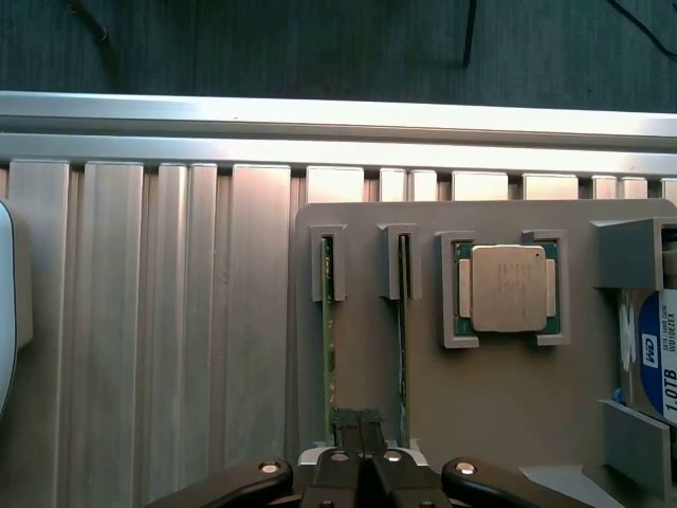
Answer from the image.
[INFO] Euclidean distance the spot at pixel 517,398 to the spot at pixel 70,436 (inches): 9.4
[INFO] measured depth of the spot at pixel 182,161 (inches): 8.9
[INFO] the spot at pixel 533,160 depth estimate (inches): 9.1
[INFO] the spot at pixel 410,144 distance to camera (inches): 9.1
